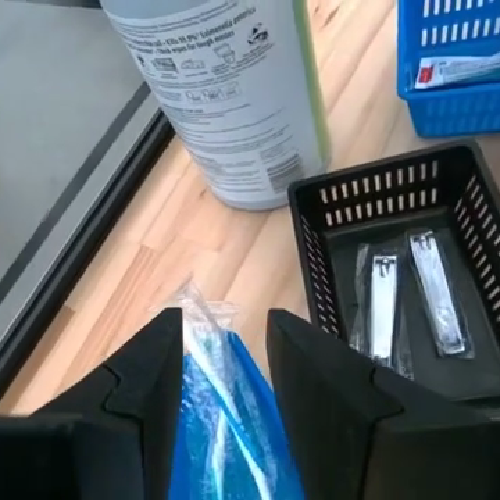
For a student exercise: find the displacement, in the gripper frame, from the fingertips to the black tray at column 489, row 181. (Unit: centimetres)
Right 15.9 centimetres, up 0.9 centimetres, forward 15.3 centimetres.
